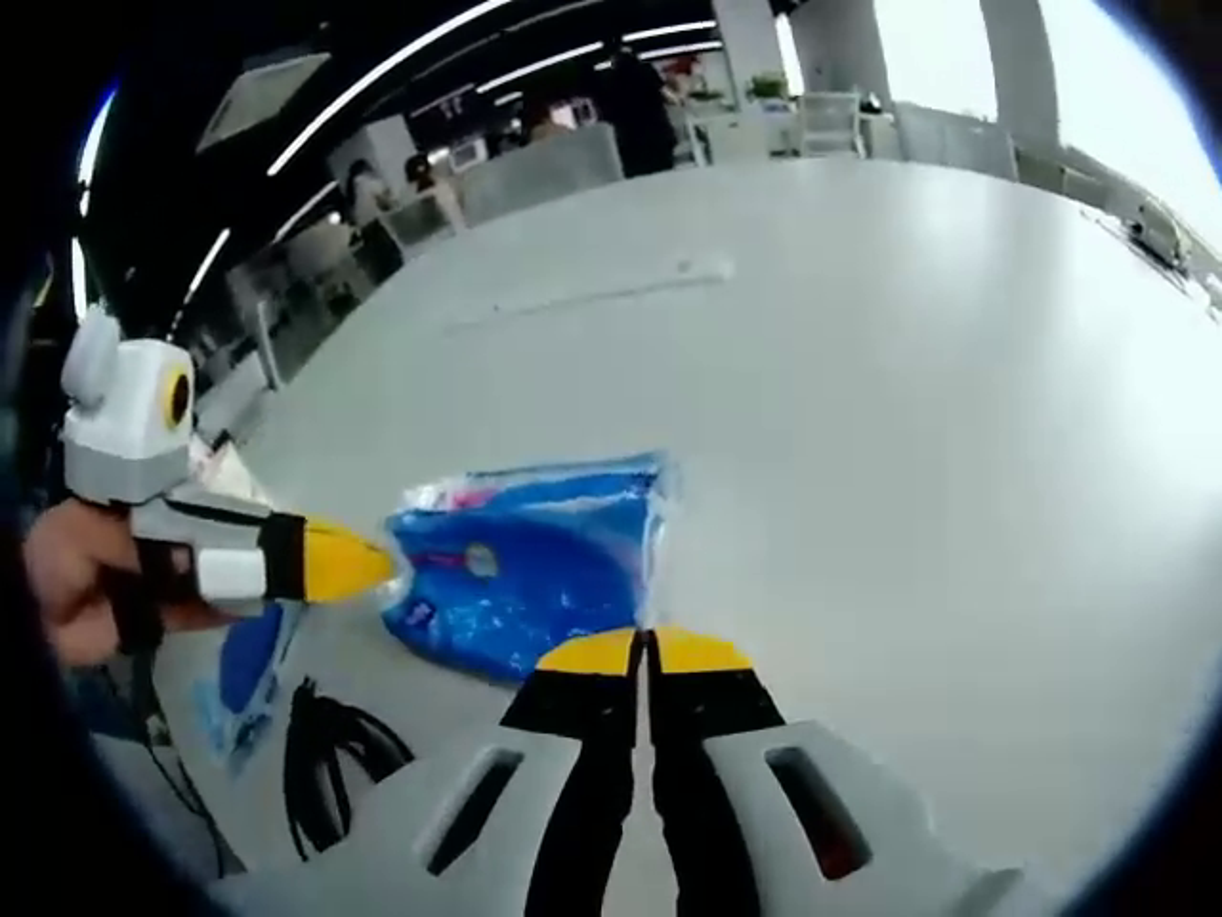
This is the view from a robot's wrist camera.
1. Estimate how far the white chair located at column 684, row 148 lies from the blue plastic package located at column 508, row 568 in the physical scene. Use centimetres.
294.0 cm
